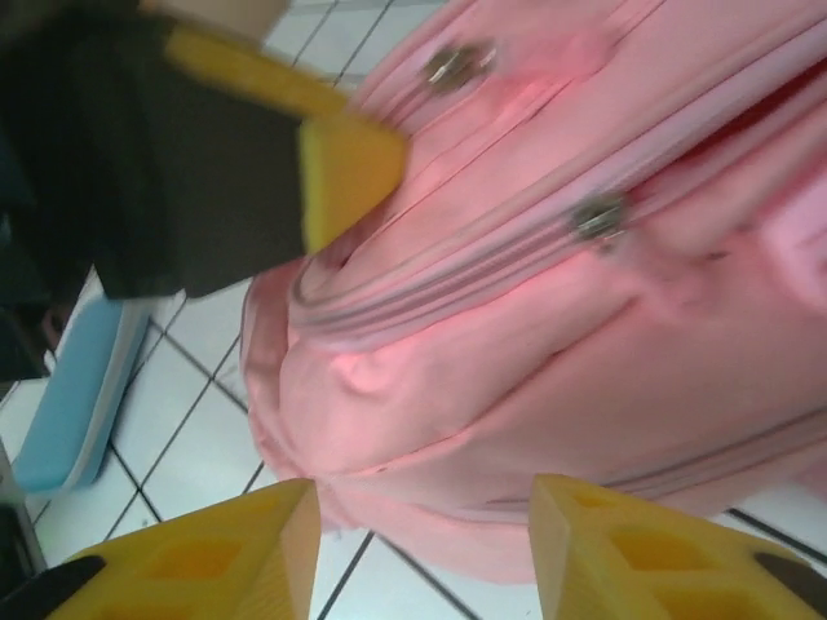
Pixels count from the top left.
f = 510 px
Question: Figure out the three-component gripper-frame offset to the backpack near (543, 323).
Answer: It needs 0.02 m to the right, 0.02 m up and 0.03 m forward.

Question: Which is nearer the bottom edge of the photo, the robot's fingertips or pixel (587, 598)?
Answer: Pixel (587, 598) is closer to the bottom edge than the robot's fingertips.

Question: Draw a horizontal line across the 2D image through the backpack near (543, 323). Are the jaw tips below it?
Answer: Yes.

